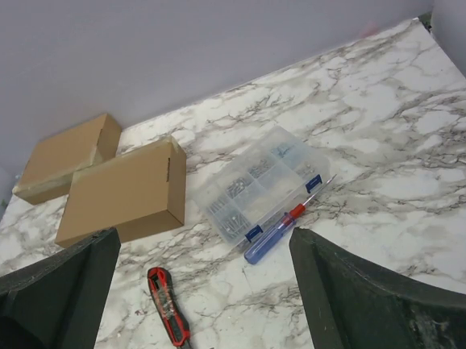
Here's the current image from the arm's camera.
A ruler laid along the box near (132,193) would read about 270 mm.
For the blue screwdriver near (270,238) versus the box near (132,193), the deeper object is the box.
